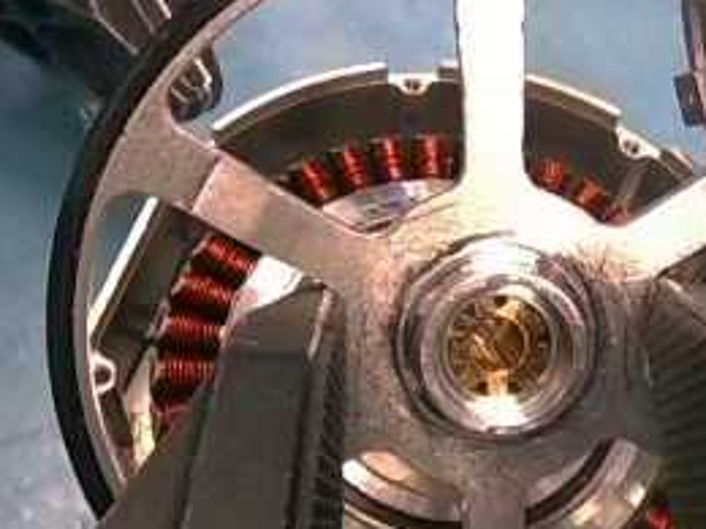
Input: How long would a straight line from the point at (634,161) to the spoked rotor at (484,332) be?
a) 34 millimeters
b) 16 millimeters
c) 8 millimeters
d) 72 millimeters
Output: a)
Input: camera to the spoked rotor at (484,332) distance pls
a) 98 millimeters
b) 158 millimeters
Output: a)
Input: Which is at a greater distance from the camera, the point at (164,486) or the point at (316,234)?
a) the point at (316,234)
b) the point at (164,486)
Output: a)
